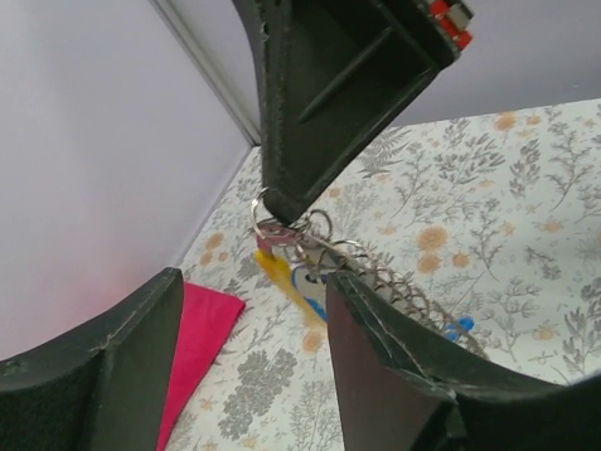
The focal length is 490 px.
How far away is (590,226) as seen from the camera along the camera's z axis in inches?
22.03

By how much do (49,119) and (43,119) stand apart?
11mm

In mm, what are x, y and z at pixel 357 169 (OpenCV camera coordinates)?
(93, -94, 826)

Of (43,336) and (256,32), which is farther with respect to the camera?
(43,336)

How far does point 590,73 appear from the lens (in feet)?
2.357

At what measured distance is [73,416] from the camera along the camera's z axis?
63 millimetres

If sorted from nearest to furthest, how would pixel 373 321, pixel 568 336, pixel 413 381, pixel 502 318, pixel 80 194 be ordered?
pixel 413 381
pixel 373 321
pixel 568 336
pixel 502 318
pixel 80 194

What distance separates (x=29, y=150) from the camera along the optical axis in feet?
2.313

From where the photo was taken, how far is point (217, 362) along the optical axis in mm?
685

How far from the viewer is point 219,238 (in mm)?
887

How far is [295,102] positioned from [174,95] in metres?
0.813

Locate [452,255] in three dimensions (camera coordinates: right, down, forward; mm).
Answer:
(187, 36, 619)

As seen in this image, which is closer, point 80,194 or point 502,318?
point 502,318

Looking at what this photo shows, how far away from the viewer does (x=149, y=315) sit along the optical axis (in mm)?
104

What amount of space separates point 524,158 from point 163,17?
67.2 centimetres

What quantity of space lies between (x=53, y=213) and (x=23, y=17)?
0.980 feet

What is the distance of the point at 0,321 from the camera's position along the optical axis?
2.203 ft
